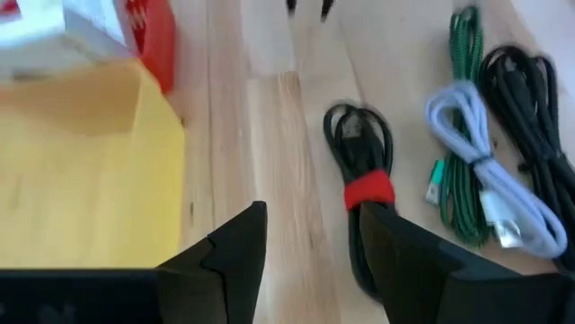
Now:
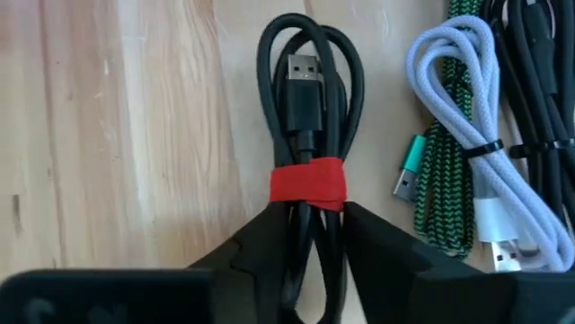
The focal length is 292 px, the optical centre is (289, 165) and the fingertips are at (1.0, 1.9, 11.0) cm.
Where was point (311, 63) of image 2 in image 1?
[356, 128]
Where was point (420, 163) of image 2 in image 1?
[442, 177]
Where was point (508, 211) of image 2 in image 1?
[504, 201]
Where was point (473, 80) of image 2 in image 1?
[467, 119]
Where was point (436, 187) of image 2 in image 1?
[454, 192]
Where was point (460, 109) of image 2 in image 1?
[464, 138]
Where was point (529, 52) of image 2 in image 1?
[512, 98]
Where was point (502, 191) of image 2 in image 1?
[497, 187]
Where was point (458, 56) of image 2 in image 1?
[456, 106]
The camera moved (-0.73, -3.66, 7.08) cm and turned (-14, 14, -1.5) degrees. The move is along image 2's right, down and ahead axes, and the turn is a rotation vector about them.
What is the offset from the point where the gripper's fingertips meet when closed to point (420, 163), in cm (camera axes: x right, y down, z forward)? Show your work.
Same point in image 1: (442, 177)
Lens distortion: small
With the camera's turn undone = (442, 177) rotated by (14, -14, 1.5) degrees = (362, 110)
Parallax in x = 362 - 420 = -58 px
Pixels from centre = 362 - 289 = 73 px
Depth = (focal length × move right - pixels from centre × move ahead) / parallax = (292 × (-0.73) - 73 × 7.08) / (-58) = (-213.16 - 516.84) / (-58) = -730 / (-58) = 12.6 cm
Right of the camera = (x - centre x) × depth / focal length = (420 - 289) × 12.6 / 292 = 5.7 cm
Down from the camera = (y - centre y) × depth / focal length = (163 - 165) × 12.6 / 292 = -0.1 cm
Offset = (right, down, depth) - fingertips = (5.7, -0.1, 12.6) - (1.0, 1.9, 11.0) = (4.7, -2.0, 1.6) cm
Between the fingers? no
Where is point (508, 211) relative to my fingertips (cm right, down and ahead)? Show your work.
Same point in image 1: (504, 201)
Lens distortion: small
With the camera's turn undone = (504, 201) rotated by (14, -14, 1.5) degrees = (409, 133)
Parallax in x = 409 - 508 = -99 px
Pixels from centre = 409 - 289 = 120 px
Depth = (focal length × move right - pixels from centre × move ahead) / parallax = (292 × (-0.73) - 120 × 7.08) / (-99) = (-213.16 - 849.6) / (-99) = -1062.76 / (-99) = 10.7 cm
Right of the camera = (x - centre x) × depth / focal length = (508 - 289) × 10.7 / 292 = 8.0 cm
Down from the camera = (y - centre y) × depth / focal length = (211 - 165) × 10.7 / 292 = 1.7 cm
Offset = (right, down, depth) - fingertips = (8.0, 1.7, 10.7) - (1.0, 1.9, 11.0) = (7.0, -0.2, -0.3) cm
Between the fingers? no
